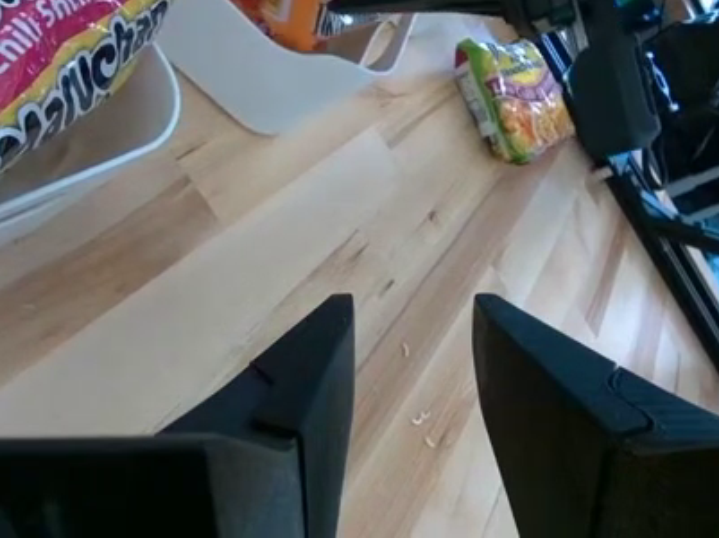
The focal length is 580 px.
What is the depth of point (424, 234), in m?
0.385
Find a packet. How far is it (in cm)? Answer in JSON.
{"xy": [508, 86], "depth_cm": 47.7}
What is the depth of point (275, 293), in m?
0.282
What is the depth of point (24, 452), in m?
0.035
